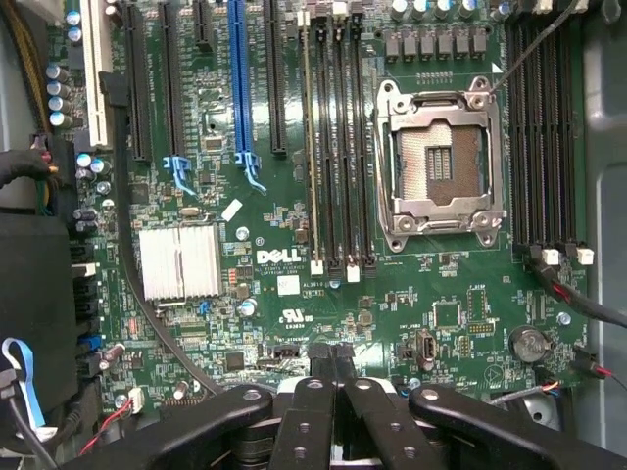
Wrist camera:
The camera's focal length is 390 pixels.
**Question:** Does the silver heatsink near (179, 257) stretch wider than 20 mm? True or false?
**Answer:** True.

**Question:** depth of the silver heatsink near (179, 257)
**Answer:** Roughly 22.6 cm.

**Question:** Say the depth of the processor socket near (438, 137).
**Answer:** Depth: 23.0 cm.

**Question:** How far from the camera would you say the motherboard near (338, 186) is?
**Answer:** That's 23.2 cm.

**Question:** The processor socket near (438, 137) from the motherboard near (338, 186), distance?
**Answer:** approx 6.7 cm

